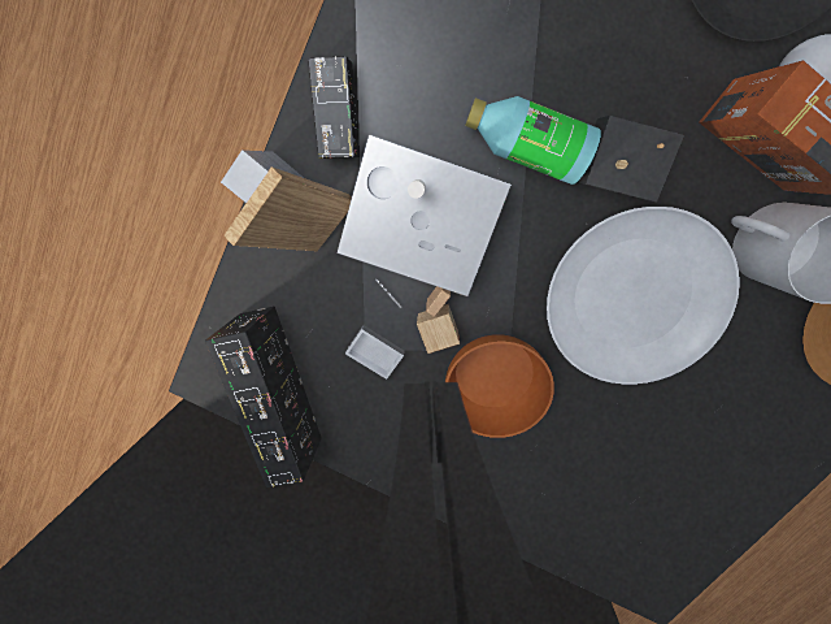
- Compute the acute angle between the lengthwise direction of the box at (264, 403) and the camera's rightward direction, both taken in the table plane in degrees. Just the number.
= 77
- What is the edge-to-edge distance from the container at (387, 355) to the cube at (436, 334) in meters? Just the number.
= 0.04
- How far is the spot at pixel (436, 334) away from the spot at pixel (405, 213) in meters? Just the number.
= 0.16
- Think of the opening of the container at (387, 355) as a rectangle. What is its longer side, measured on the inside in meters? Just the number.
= 0.06
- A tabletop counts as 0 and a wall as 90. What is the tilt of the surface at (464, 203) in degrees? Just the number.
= 0
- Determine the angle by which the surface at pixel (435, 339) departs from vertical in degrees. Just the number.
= 90
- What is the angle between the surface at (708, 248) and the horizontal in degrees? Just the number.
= 31
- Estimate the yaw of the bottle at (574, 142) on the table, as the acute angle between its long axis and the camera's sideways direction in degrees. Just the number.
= 20
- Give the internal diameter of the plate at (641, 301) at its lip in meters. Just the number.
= 0.22
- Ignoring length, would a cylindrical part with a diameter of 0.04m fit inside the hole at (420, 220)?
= No.
